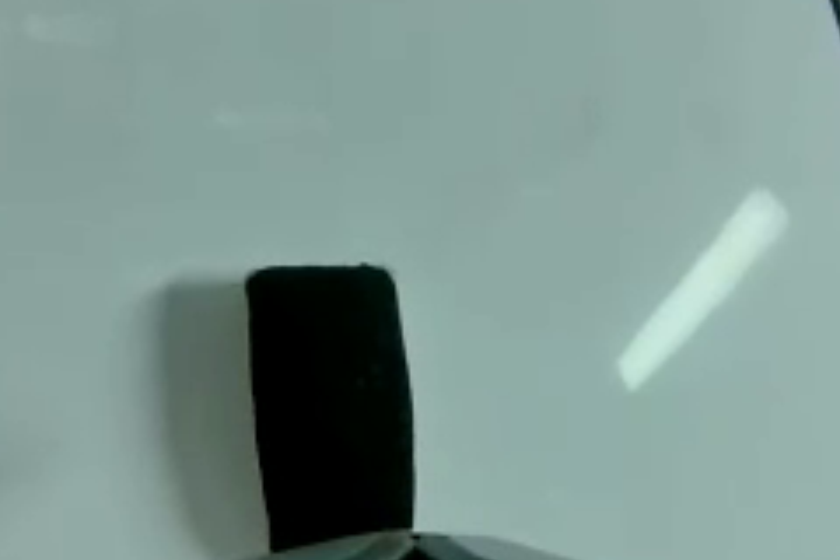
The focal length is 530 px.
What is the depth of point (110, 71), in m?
0.189
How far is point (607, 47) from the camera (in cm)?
25.9
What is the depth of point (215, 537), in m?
0.184
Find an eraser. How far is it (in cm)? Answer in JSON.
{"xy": [327, 407], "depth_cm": 16.8}
